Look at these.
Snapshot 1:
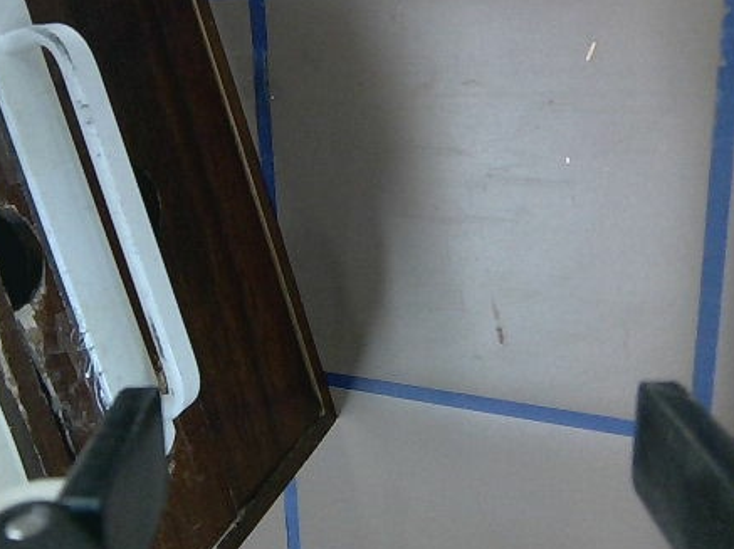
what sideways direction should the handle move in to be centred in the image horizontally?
right
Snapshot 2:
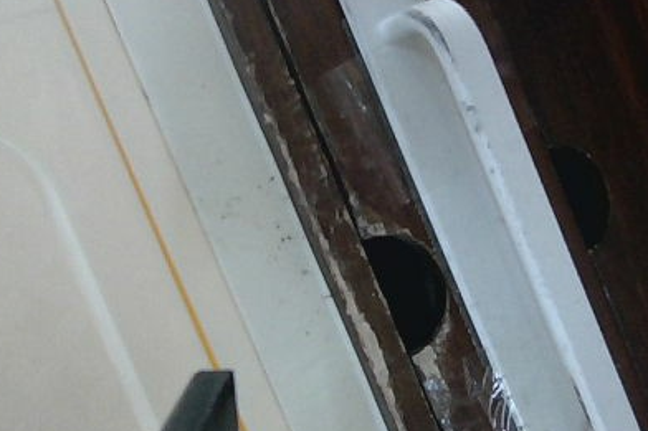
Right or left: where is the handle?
right
